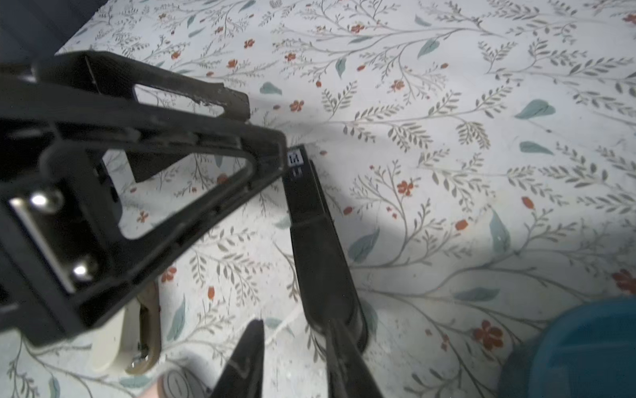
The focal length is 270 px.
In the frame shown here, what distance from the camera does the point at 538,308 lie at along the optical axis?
0.612 feet

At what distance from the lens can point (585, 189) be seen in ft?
0.696

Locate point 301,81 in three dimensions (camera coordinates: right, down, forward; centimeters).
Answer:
(-2.0, -12.9, 30.6)

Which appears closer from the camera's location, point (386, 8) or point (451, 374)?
point (451, 374)

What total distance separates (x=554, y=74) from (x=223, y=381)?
0.339 metres

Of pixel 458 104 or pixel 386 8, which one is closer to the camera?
pixel 458 104

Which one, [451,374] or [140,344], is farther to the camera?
[140,344]

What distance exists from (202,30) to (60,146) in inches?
16.74

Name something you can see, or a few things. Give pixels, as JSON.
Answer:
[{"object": "black stapler", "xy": [316, 246]}]

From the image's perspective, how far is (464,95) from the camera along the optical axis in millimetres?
263

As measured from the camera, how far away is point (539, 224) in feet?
0.678

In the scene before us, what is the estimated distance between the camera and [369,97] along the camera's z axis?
280 millimetres

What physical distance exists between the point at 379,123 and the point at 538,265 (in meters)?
0.157

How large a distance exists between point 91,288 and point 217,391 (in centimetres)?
4.4

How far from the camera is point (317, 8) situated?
1.190ft

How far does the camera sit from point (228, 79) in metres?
0.328

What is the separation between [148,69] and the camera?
0.416 feet

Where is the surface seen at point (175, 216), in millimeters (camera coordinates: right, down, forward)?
(-49, 5, 88)
